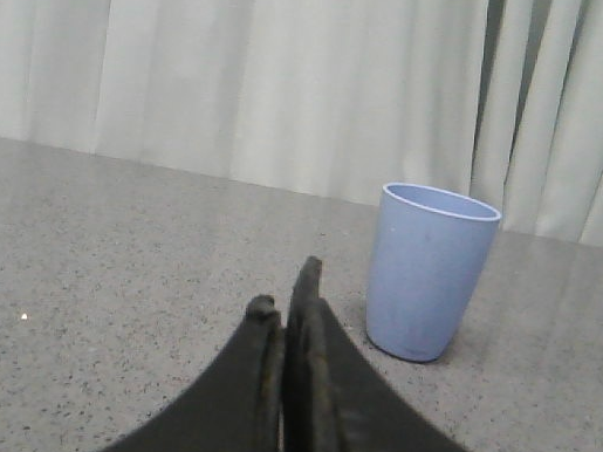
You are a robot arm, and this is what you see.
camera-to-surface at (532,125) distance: 80 cm.
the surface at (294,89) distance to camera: 76 cm.
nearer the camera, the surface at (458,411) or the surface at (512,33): The surface at (458,411).
